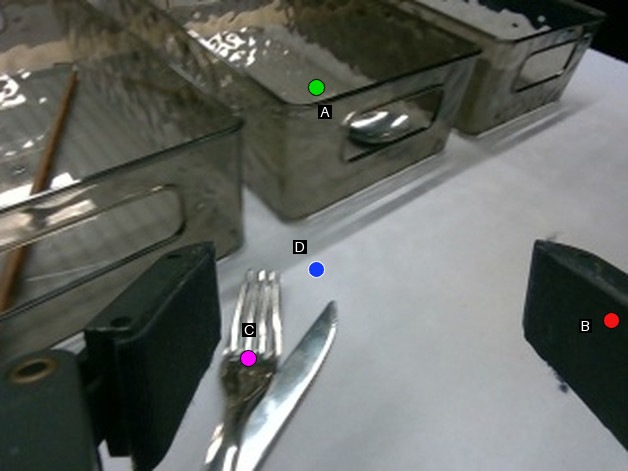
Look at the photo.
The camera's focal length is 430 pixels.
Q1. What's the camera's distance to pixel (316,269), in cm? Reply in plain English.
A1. Around 22.9 cm.

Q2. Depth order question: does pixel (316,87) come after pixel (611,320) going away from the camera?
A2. yep

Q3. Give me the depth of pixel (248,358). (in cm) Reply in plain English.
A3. Its depth is about 18.9 cm.

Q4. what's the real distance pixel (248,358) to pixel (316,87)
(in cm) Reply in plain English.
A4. I'd say 25.4 cm.

